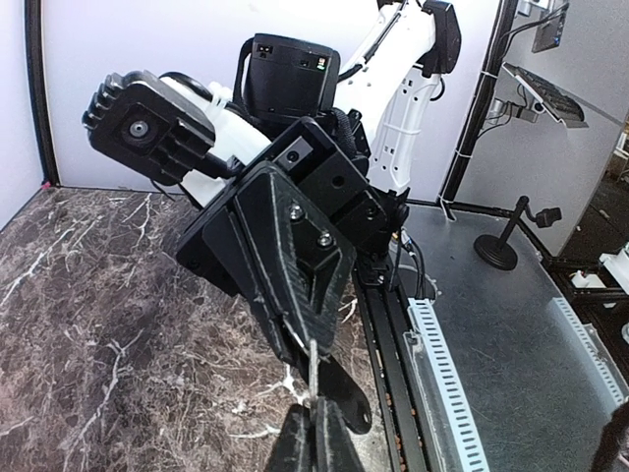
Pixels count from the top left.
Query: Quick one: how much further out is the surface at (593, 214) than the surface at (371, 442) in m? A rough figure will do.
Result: 2.56
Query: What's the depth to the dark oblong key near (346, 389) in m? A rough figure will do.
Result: 0.12
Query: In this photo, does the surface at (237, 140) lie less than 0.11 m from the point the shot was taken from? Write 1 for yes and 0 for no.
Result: 0
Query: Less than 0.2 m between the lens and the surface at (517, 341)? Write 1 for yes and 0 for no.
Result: 0
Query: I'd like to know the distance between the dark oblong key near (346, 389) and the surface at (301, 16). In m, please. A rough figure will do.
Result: 0.65
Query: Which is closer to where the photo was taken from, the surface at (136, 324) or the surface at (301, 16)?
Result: surface at (136, 324)
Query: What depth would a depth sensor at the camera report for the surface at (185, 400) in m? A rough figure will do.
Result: 0.34
